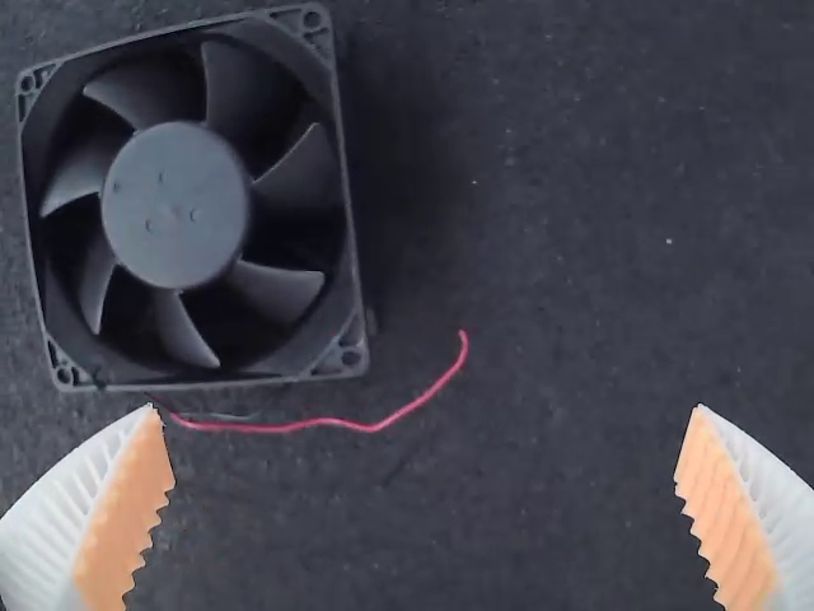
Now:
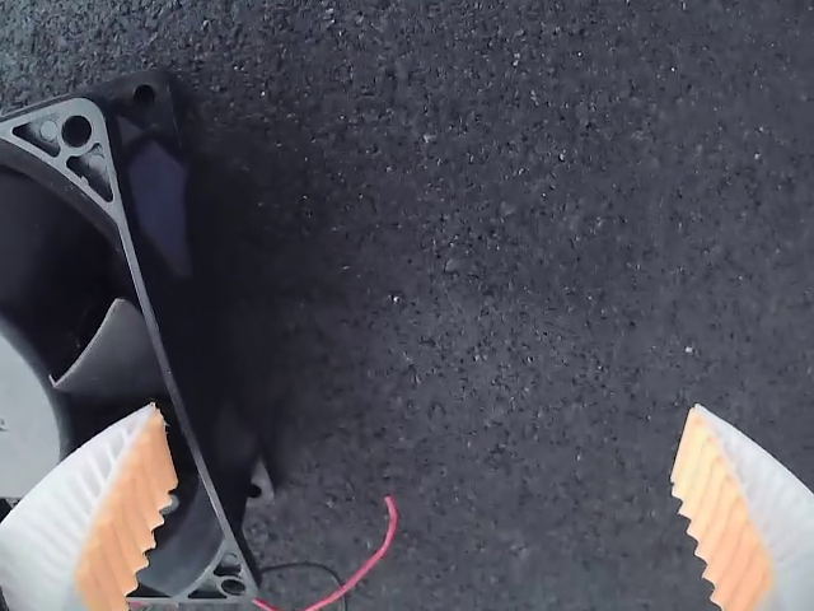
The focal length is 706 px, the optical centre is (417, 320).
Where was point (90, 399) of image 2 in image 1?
[272, 203]
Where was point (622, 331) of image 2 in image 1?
[624, 222]
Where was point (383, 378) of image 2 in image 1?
[463, 242]
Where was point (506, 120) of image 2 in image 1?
[548, 76]
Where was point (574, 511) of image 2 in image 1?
[595, 372]
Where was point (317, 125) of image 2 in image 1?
[435, 69]
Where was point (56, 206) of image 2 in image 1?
[279, 73]
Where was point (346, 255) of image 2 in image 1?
[447, 151]
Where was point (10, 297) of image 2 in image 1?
[231, 126]
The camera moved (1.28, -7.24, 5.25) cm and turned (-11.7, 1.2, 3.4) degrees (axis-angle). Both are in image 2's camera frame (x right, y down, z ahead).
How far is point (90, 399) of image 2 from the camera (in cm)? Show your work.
In image 1: (272, 203)
Lens distortion: too large to triangulate
Depth ≈ 10.4 cm
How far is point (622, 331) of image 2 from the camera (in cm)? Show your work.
In image 1: (624, 222)
Lens distortion: too large to triangulate
Depth ≈ 13.1 cm
